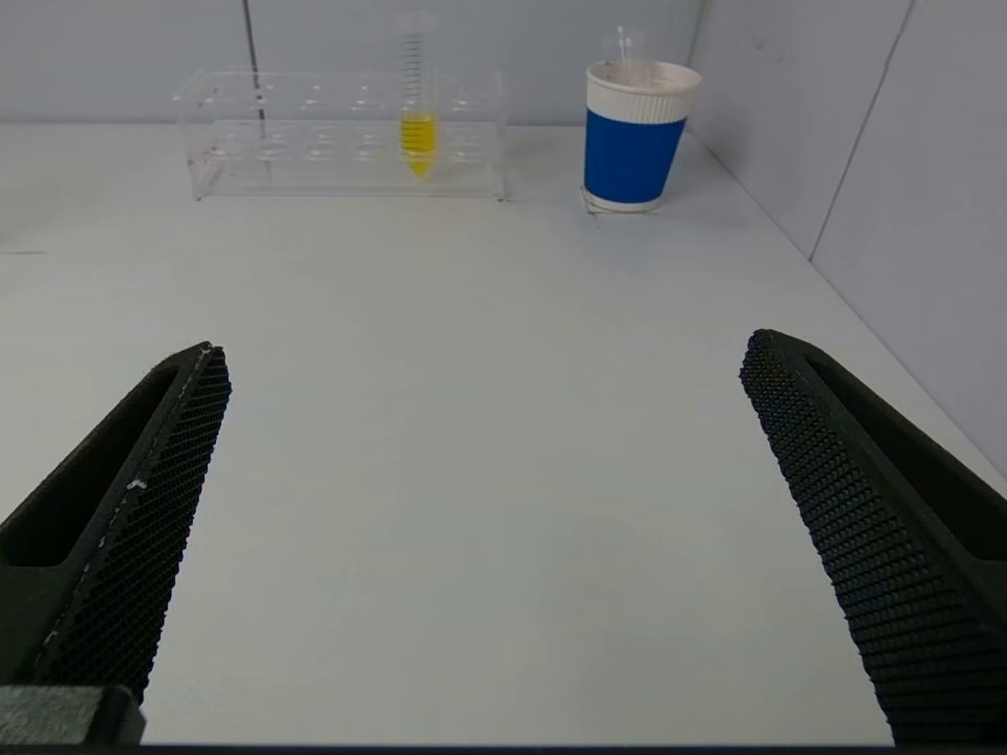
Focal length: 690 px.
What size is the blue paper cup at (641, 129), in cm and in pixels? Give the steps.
True span ~ 11.0 cm
Opposite edges: (638, 211), (644, 61)
Span in the image = sqrt((644 - 638)**2 + (211 - 61)**2) = 150 px
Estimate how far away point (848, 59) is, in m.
0.404
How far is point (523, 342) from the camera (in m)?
0.373
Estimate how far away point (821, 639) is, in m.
0.234
